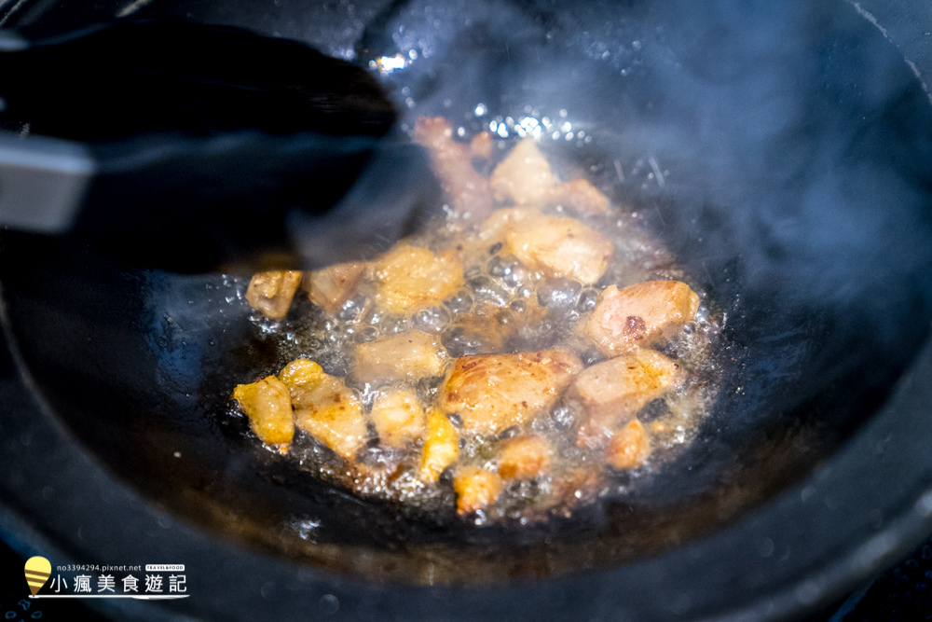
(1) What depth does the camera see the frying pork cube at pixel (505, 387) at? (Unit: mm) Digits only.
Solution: 198
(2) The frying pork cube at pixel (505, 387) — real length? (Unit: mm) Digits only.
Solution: 40
